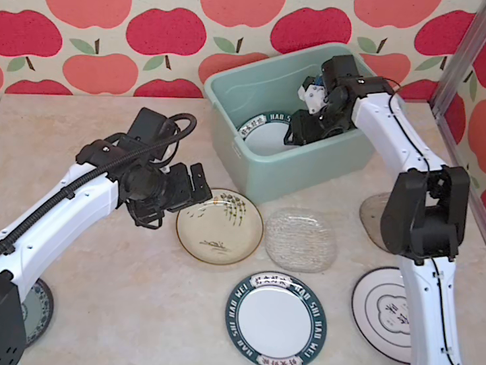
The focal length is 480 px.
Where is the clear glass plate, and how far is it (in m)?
(302, 240), 0.988 m
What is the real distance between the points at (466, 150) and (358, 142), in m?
0.424
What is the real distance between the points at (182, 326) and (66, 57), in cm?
68.2
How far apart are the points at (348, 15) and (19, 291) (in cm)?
93.8
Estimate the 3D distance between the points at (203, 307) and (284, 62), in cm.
54.9
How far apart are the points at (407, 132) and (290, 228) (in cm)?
36.6
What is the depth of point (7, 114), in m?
1.210
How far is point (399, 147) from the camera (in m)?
0.692
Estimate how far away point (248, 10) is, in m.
1.080
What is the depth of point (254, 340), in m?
0.850
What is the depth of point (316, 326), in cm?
86.7
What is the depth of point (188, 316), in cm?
89.5
